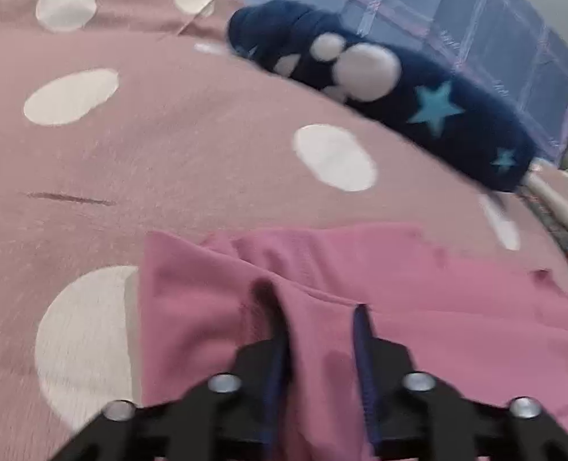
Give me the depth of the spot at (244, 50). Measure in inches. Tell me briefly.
The spot at (244, 50) has a depth from the camera of 13.5 in.
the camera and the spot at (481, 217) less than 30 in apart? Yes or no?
yes
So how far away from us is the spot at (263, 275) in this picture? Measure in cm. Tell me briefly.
Relative to the camera, the spot at (263, 275) sits at a depth of 13.4 cm.
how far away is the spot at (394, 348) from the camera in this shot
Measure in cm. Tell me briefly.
The camera sees the spot at (394, 348) at a depth of 9.5 cm.
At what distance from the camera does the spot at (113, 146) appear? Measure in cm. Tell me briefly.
From the lens, the spot at (113, 146) is about 17.3 cm away.
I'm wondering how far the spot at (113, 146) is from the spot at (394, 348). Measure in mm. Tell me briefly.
The estimated distance from the spot at (113, 146) to the spot at (394, 348) is 168 mm.
